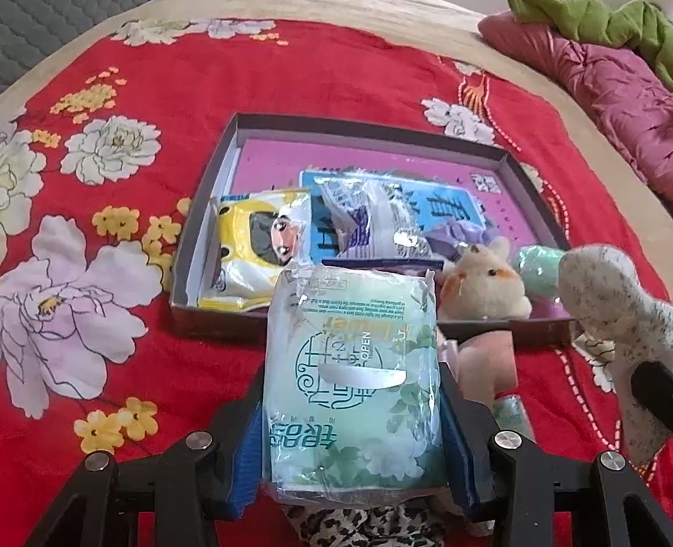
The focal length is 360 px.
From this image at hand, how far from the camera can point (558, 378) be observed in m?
0.223

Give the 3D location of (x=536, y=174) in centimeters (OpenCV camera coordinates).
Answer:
(24.6, -12.5, 38.8)

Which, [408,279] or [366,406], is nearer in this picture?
[366,406]

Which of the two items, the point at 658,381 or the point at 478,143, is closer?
the point at 658,381

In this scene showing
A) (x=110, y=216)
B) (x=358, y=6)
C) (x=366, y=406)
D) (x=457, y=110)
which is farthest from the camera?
(x=358, y=6)

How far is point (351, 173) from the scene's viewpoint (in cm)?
32.6

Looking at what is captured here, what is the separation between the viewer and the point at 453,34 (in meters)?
0.818

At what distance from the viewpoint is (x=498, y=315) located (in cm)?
20.6

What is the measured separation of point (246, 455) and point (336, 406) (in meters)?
0.028

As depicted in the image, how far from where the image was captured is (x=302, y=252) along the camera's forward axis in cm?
23.8

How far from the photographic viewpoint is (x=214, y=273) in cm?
20.7

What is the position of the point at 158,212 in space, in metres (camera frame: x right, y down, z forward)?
(-0.137, -0.047, 0.251)

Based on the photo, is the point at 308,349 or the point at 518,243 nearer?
the point at 308,349

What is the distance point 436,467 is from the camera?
0.278 feet

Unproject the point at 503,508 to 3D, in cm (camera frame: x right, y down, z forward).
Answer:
(3.5, 5.0, 5.9)

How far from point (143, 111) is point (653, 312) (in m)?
0.439

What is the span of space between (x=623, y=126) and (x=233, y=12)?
0.924 meters

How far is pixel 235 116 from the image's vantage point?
316 mm

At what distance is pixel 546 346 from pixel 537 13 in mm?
1005

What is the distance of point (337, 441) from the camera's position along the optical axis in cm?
8.8

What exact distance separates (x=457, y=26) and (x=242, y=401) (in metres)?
1.276

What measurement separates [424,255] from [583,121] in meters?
0.751

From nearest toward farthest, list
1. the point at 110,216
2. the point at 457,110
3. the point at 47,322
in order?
1. the point at 47,322
2. the point at 110,216
3. the point at 457,110
